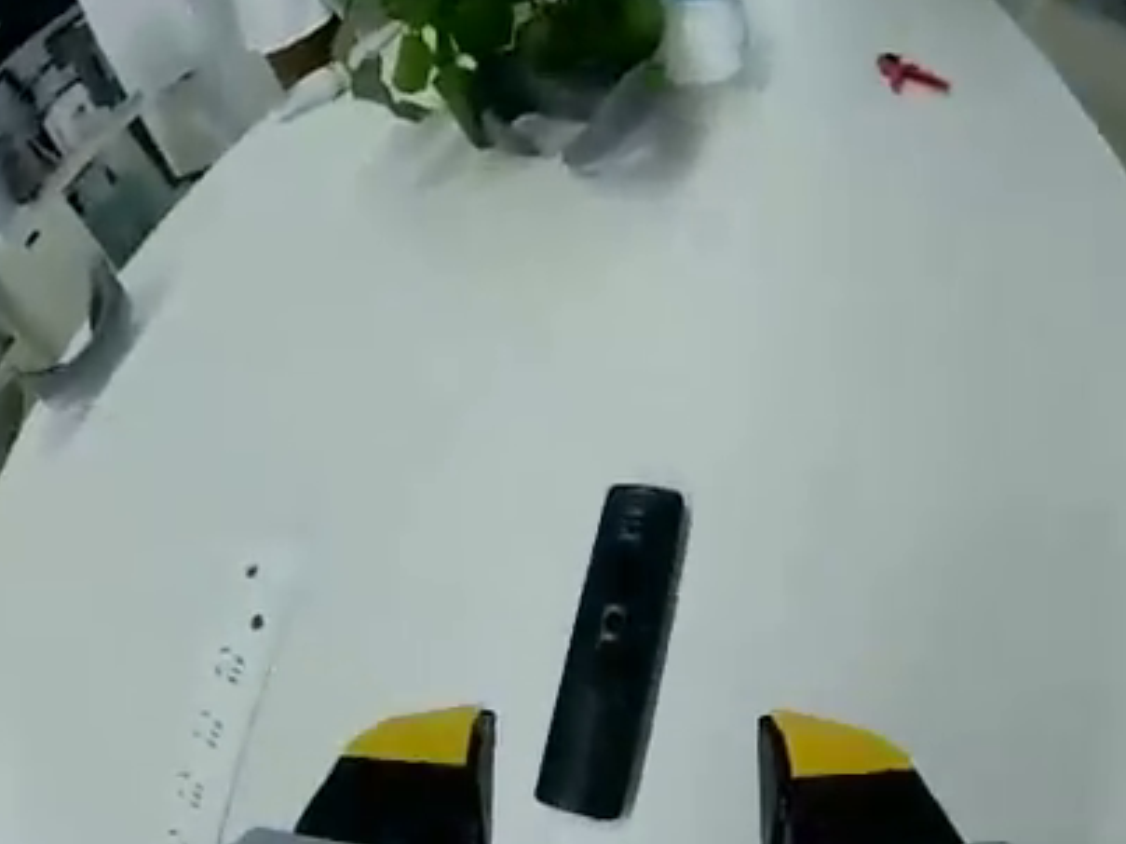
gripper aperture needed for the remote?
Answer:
~4.1 centimeters
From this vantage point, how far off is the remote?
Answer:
~23.7 centimeters
